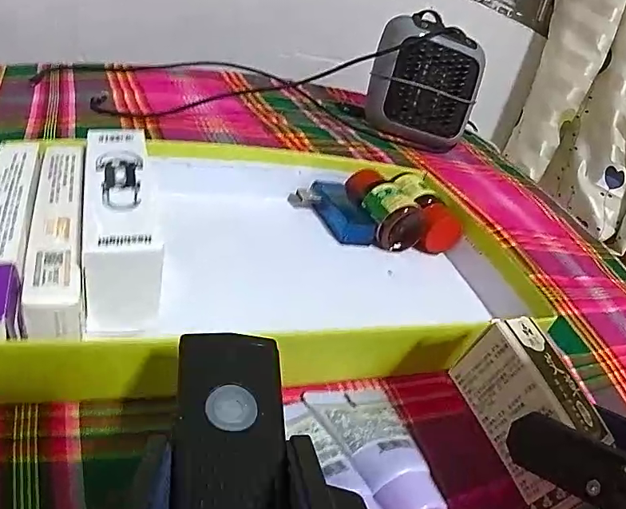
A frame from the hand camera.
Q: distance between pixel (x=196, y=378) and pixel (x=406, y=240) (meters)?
around 0.206 m
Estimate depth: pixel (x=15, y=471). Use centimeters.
around 12.6 cm
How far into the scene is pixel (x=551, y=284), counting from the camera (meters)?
around 0.353 m
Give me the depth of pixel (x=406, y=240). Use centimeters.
around 30.0 cm
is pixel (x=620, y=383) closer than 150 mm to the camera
no
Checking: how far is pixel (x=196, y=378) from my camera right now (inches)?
around 4.7 in
